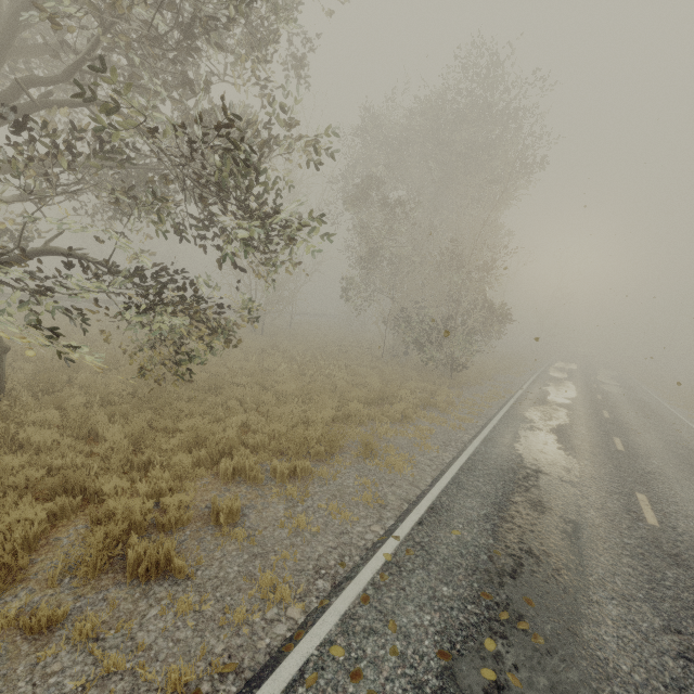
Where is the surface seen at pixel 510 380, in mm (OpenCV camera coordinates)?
(10656, 2159, 22656)

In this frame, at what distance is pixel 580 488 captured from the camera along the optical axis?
770 cm

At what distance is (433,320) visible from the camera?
580cm

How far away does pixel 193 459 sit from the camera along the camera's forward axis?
6781mm

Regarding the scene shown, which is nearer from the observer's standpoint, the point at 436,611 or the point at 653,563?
the point at 436,611

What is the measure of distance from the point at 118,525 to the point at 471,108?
2213cm

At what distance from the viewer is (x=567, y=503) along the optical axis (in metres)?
6.93

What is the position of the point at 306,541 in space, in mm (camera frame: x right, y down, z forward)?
(-604, 2892, 5156)

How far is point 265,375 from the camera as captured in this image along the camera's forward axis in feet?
45.5

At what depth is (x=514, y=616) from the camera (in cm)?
409

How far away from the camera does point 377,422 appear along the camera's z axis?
396 inches

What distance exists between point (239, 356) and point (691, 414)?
2530 cm

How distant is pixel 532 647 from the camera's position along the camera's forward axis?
12.2 ft

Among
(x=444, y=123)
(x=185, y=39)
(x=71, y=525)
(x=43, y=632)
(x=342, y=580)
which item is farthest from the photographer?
(x=444, y=123)

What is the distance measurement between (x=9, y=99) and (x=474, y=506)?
11.9 m

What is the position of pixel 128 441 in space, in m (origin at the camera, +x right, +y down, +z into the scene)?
(-4.12, 1.79, 6.55)

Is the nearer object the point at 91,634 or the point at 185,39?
the point at 91,634

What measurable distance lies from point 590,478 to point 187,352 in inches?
401

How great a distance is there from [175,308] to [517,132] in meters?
19.5

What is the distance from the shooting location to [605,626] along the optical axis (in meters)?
4.12

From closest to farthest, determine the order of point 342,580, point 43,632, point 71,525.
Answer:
point 43,632 < point 342,580 < point 71,525
